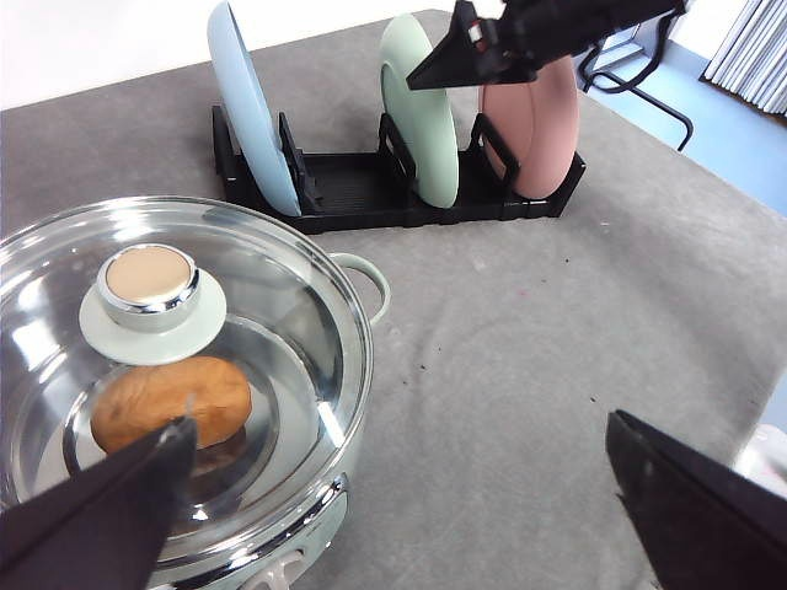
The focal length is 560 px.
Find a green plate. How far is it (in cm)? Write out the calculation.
Location: (418, 103)
Edge pixels: (388, 23), (451, 207)
Span in pixels = √((451 - 388)² + (207 - 23)²) = 194 px
True span ≈ 19.2 cm
Depth = focal length × true span / span in pixels = 560 × 19.2 / 194 = 55.4 cm
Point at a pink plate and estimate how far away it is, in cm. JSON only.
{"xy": [529, 123], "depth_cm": 58.9}
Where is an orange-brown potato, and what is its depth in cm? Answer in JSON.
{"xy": [174, 403], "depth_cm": 33.8}
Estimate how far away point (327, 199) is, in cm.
63.3
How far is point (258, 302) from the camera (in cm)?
43.5
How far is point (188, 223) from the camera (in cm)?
39.1
